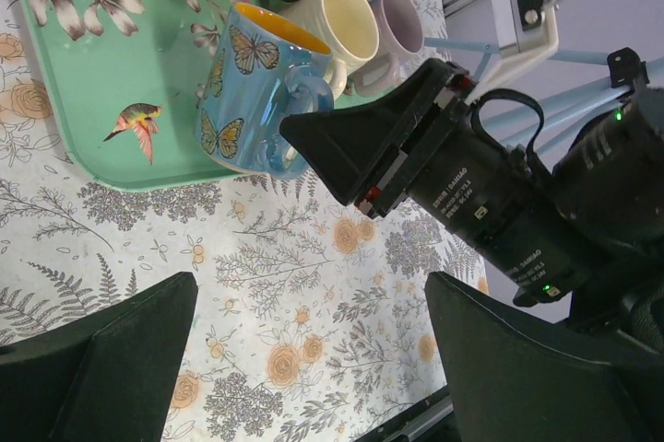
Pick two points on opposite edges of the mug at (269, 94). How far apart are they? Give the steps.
Real span ~ 12.8 cm
Edges: (246, 172), (291, 23)
Span in pixels = sqrt((291 - 246)**2 + (172 - 23)**2) = 156 px
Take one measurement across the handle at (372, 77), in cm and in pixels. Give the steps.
Real span ~ 6.4 cm
Edges: (355, 89), (399, 61)
Span in pixels = sqrt((399 - 355)**2 + (89 - 61)**2) = 52 px
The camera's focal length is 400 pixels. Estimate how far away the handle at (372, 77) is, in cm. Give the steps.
Depth = focal length * real span / span in pixels = 400 * 6.4 / 52 = 49.2 cm
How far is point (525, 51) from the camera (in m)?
0.20
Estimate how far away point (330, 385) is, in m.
0.44
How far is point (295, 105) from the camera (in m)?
0.29
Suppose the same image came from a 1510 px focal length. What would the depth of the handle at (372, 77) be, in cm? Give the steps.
Depth = focal length * real span / span in pixels = 1510 * 6.4 / 52 = 185.8 cm
